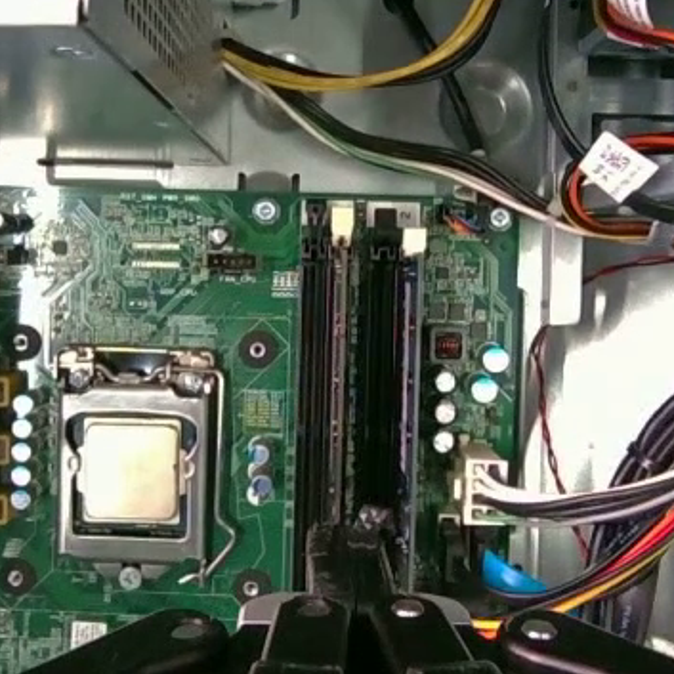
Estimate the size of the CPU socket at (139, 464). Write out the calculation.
Real size ≈ 6.6 cm
Endpoints: (139, 350), (139, 564)
Size in pixels = 564 − 350 = 214 px
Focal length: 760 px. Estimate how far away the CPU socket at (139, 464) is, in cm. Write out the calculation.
Distance from the camera = focal length × real size ÷ size in pixels = 760 × 6.6 ÷ 214 = 23.4 cm
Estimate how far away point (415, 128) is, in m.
0.25
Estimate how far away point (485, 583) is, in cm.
20.8
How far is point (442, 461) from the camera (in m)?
0.23
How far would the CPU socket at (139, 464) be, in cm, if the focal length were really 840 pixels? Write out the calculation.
Distance from the camera = focal length × real size ÷ size in pixels = 840 × 6.6 ÷ 214 = 25.9 cm
